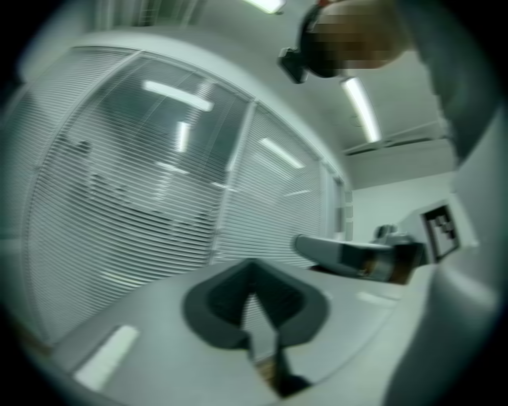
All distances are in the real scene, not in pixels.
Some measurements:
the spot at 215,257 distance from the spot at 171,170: 50.1 cm.
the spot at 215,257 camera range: 57.1 cm.
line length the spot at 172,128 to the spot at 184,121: 9.0 cm.
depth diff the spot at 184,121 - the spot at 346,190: -140.2 cm.
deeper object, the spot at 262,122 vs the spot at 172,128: The spot at 262,122.
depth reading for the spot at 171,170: 52.3 cm.
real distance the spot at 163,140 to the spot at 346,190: 269.8 cm.
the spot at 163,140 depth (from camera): 50.4 cm.
